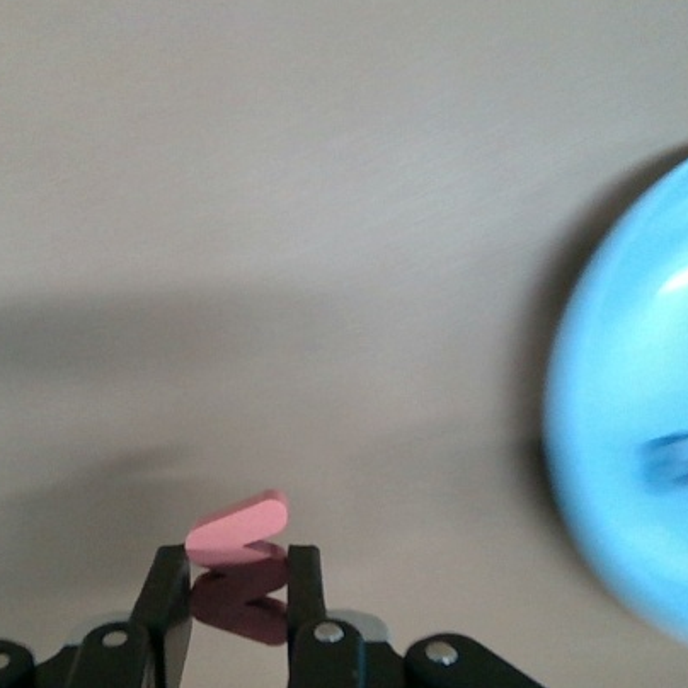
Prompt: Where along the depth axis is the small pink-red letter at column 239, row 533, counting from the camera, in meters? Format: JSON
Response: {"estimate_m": 0.144}

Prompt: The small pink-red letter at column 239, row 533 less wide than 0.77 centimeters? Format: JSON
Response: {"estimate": false}

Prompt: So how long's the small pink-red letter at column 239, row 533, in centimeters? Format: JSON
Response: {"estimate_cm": 3.0}

